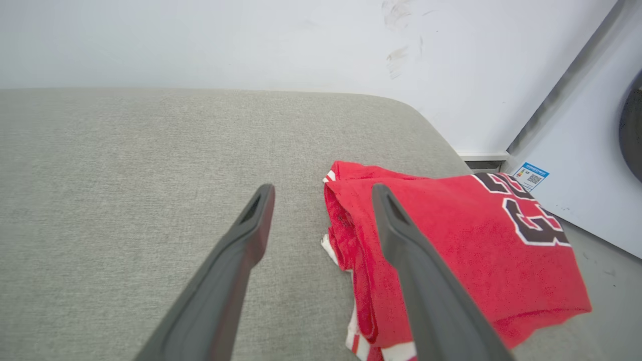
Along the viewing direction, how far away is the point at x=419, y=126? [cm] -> Around 38cm.
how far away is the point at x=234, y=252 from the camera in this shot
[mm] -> Around 76mm.
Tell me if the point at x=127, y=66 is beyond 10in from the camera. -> Yes.
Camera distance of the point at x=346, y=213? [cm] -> Around 19cm.
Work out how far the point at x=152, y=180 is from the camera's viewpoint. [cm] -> Around 22cm.
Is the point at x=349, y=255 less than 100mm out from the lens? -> No.
